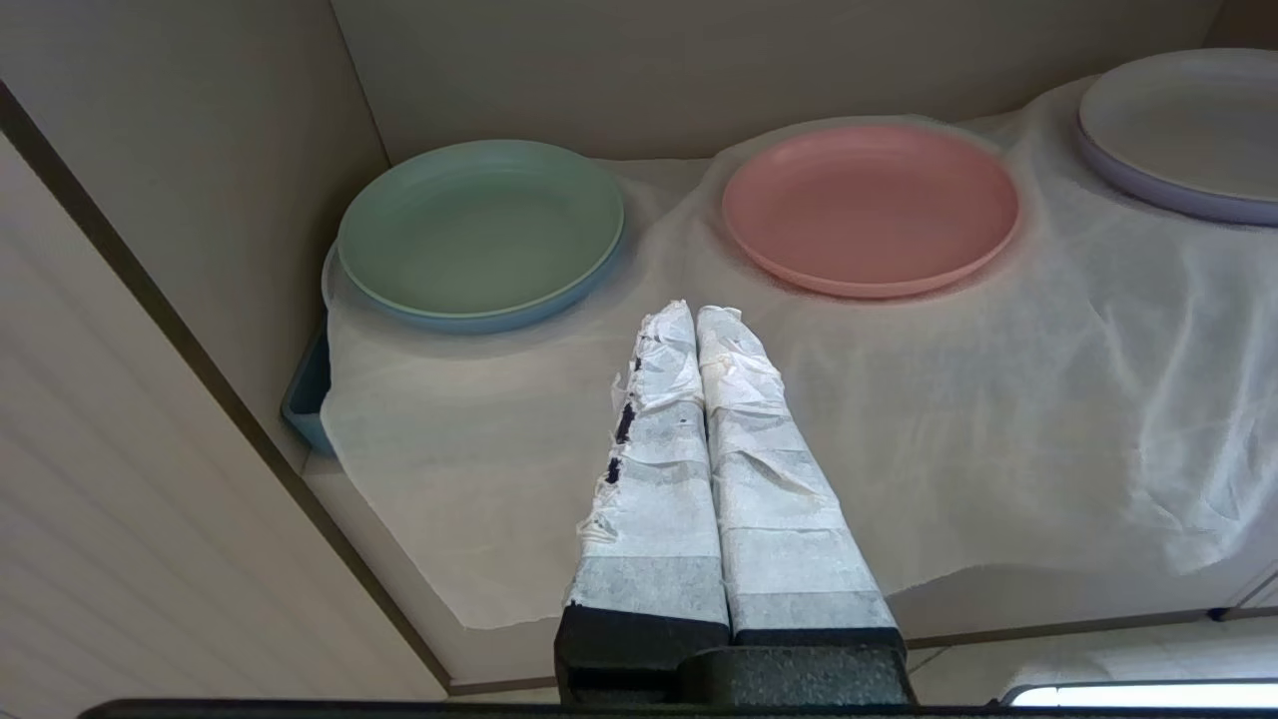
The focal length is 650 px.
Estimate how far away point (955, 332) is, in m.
0.399
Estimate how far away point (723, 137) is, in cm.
63.3
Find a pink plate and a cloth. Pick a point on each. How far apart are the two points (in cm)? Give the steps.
Pink plate: pixel (872, 208), depth ≈ 47.5 cm
Cloth: pixel (1035, 417), depth ≈ 41.5 cm
Gap across the image ≈ 17.1 cm
Depth gap = 47.5 − 41.5 = 6.0 cm
Straight-line distance = √(gap across the image² + depth gap²) = √(17.1² + 6.0²) = 18.1 cm
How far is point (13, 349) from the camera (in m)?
0.303
